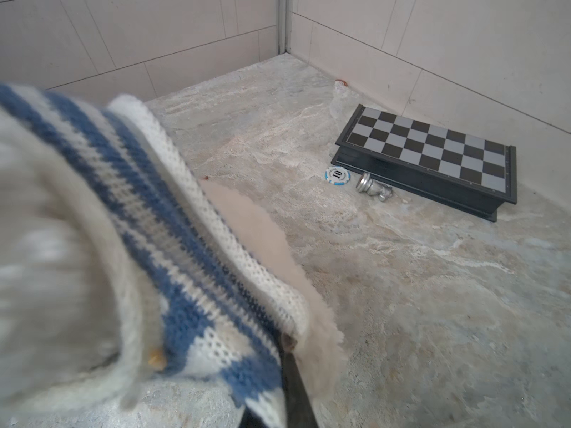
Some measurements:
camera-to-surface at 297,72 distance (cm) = 62.7
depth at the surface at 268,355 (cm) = 7.0
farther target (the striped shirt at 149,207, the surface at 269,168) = surface at 269,168
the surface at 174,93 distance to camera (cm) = 55.5
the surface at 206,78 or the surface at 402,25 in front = surface at 402,25
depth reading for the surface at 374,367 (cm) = 24.4
